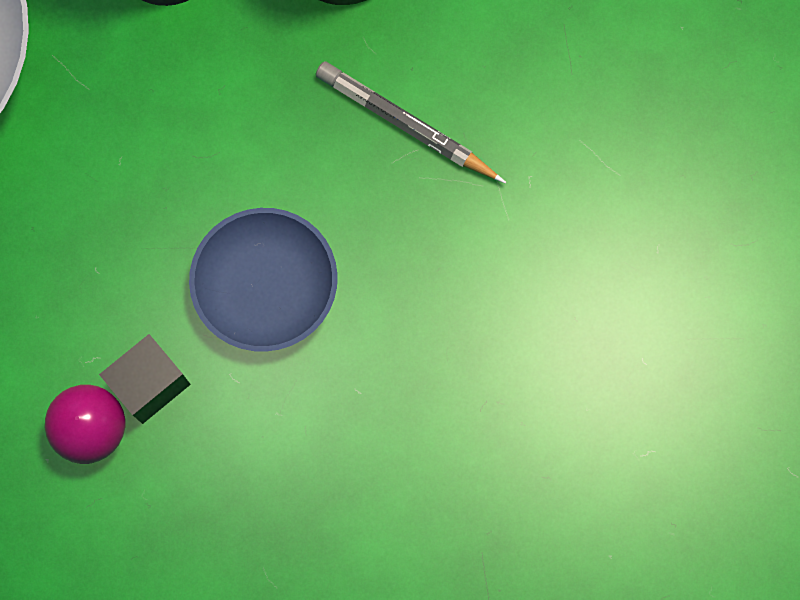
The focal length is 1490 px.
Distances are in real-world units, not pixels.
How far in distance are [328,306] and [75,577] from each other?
201 millimetres

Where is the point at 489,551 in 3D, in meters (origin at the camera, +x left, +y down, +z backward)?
(-0.049, 0.137, -0.808)

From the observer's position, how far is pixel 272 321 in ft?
2.734

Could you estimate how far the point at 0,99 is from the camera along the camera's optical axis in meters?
0.830

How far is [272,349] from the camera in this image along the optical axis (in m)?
0.814

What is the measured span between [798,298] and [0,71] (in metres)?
0.472

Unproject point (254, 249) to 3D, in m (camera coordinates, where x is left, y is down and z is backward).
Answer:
(0.083, -0.029, -0.843)

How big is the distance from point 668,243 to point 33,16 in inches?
15.57

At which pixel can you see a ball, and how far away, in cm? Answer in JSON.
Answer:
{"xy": [84, 424], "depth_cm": 78.1}

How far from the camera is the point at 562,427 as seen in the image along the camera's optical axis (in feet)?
2.704

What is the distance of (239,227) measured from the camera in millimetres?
837

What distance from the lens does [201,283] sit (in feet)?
2.720

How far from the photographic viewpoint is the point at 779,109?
0.868 meters

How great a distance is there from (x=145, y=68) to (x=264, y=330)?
0.573 feet

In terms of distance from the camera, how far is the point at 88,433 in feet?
2.565

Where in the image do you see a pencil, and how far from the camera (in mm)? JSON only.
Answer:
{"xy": [403, 119], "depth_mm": 855}
